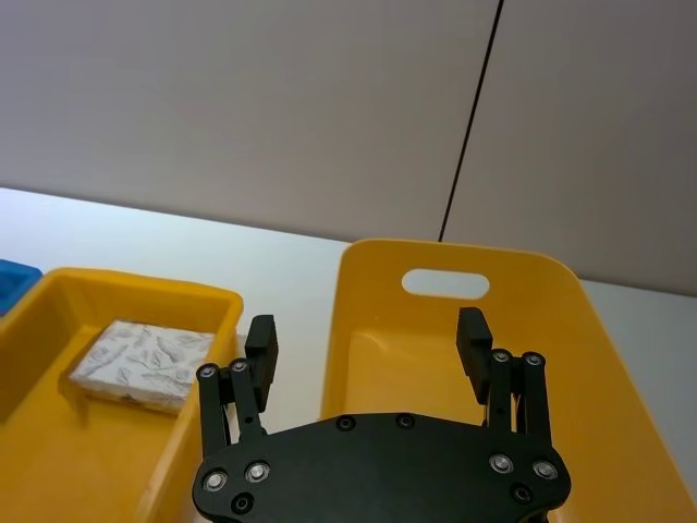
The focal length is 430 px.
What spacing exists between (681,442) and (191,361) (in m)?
0.454

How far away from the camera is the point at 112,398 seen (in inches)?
13.49

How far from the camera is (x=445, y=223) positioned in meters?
0.530

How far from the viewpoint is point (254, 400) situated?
0.140 metres

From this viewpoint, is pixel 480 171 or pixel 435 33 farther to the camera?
pixel 480 171

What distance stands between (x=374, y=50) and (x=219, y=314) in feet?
0.939

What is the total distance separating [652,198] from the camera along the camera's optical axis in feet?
1.537

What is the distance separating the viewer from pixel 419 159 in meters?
0.478

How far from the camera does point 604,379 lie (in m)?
0.310

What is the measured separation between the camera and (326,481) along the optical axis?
103mm

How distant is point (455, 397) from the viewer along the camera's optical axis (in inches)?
15.71

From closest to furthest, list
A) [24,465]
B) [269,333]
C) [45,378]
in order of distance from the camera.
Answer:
1. [269,333]
2. [24,465]
3. [45,378]

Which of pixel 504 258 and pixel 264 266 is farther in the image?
pixel 264 266

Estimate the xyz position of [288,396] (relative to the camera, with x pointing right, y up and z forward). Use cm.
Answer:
(-5.6, -12.1, 38.3)

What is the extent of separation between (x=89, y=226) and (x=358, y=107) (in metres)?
0.362

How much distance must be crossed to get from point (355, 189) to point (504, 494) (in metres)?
0.439

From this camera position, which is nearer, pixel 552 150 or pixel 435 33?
pixel 435 33

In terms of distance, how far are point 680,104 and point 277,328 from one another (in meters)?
0.445

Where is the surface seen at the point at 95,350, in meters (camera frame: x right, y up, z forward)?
(-0.210, -0.074, 0.350)

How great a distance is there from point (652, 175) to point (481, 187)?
0.576 feet

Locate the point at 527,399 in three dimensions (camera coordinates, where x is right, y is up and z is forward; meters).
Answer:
(0.058, -0.046, 0.140)

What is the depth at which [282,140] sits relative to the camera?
1.583ft

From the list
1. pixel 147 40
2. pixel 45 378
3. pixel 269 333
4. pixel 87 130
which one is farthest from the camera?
pixel 87 130
